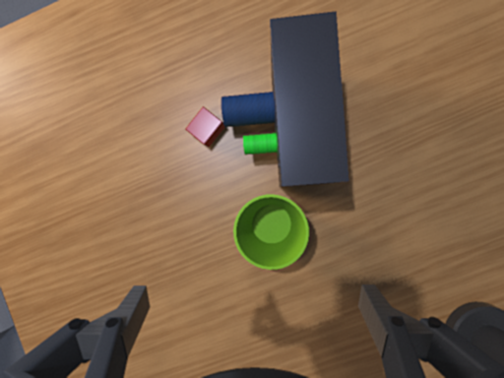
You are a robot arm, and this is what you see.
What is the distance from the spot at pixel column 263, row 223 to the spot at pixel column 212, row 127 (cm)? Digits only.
15
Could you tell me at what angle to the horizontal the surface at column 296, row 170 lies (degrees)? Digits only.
0
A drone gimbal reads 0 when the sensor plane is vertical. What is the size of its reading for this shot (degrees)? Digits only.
86
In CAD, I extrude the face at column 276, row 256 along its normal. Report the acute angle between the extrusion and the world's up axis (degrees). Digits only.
80
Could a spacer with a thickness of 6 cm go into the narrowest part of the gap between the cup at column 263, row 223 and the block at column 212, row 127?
yes
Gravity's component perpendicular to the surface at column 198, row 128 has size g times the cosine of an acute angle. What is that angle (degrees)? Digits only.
0
